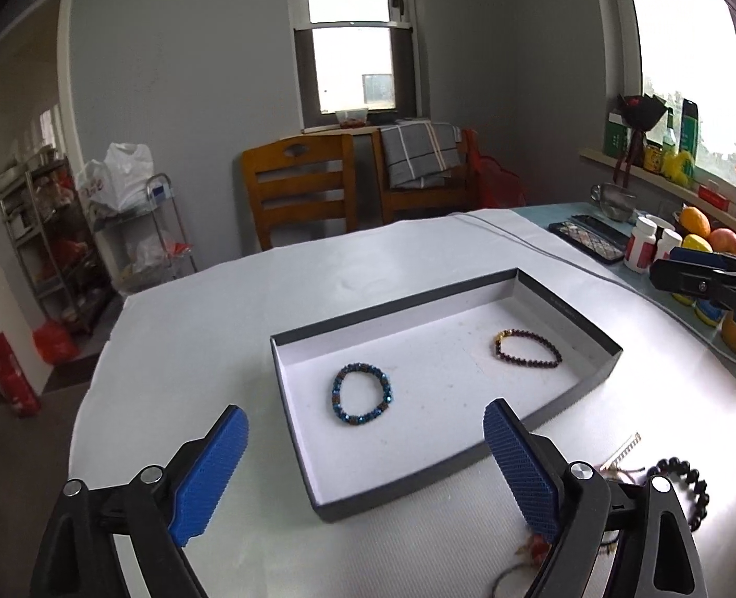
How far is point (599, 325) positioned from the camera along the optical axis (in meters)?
0.319

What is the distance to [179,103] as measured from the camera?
0.856 metres

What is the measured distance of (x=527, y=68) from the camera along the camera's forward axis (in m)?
0.892

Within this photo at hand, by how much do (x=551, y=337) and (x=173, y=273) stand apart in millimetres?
1094

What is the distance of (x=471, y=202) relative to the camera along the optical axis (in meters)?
1.204

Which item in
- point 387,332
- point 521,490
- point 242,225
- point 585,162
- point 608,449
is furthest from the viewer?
point 242,225

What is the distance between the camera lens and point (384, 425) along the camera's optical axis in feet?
0.788

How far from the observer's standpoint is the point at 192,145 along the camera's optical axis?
948 mm

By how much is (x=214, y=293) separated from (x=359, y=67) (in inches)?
47.05

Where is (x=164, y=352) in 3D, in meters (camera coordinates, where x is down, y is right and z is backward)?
(0.062, -0.252, -0.335)

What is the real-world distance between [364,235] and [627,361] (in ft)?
1.486

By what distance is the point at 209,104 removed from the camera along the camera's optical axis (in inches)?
35.62

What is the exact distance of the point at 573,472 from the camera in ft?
0.202

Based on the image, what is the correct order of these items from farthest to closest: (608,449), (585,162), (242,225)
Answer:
(242,225), (585,162), (608,449)

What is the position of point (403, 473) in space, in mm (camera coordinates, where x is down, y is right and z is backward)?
(124, 25, -204)

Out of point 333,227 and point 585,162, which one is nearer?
point 585,162

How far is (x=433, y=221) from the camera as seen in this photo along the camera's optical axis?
23.44 inches

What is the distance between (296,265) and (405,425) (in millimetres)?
324

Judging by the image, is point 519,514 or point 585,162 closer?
point 519,514

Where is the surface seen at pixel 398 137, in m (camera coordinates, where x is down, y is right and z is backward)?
(-0.592, 0.111, -1.064)

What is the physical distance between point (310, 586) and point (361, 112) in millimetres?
1331

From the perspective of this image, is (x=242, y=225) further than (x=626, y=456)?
Yes

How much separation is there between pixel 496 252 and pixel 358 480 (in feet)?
1.329
